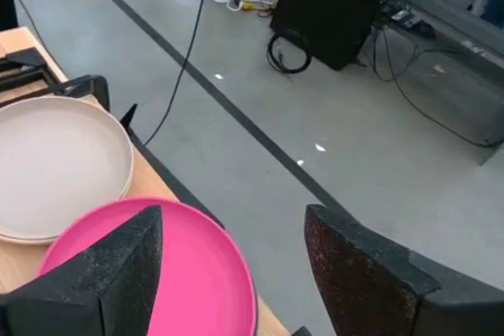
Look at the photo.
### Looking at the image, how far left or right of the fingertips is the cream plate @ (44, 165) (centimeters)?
20.5 centimeters to the left

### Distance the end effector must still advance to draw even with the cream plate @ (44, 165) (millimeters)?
~311 millimeters

